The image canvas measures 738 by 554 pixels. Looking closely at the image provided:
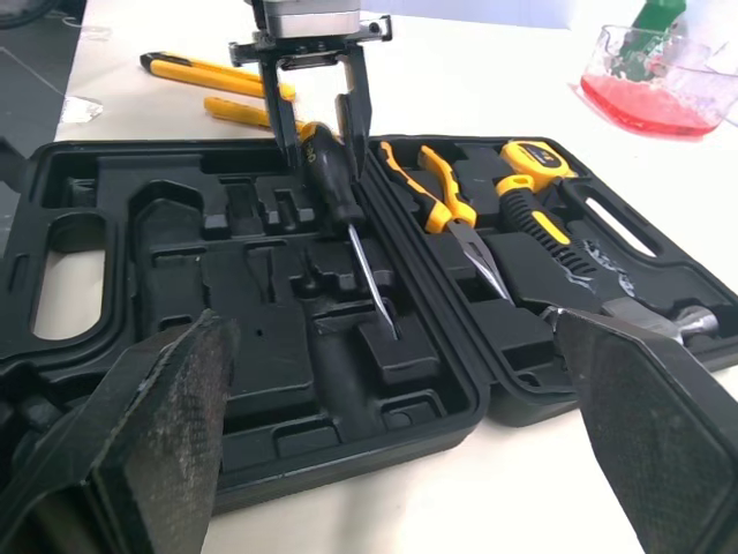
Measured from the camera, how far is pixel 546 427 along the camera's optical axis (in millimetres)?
210

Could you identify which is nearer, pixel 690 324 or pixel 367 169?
pixel 690 324

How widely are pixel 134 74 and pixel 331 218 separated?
0.288 metres

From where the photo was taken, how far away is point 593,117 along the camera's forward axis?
0.537 m

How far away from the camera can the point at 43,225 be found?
0.216m

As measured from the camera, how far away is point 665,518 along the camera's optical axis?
0.212ft

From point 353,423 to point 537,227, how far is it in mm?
176

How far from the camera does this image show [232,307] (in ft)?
0.682

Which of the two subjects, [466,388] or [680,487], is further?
[466,388]

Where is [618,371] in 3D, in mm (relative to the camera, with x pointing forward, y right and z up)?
(76, 42, -15)

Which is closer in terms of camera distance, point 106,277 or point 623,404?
point 623,404

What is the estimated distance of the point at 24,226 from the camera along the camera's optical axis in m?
0.212

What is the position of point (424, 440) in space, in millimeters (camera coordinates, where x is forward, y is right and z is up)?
(172, 21, -61)

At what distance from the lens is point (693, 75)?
0.490 meters

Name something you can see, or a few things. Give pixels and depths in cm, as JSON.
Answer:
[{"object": "utility knife", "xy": [213, 74], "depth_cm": 41.4}, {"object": "tester pen", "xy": [241, 112], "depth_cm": 37.2}]

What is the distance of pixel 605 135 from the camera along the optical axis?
1.652ft

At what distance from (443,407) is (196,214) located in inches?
7.08

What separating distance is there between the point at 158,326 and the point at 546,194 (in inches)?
10.48
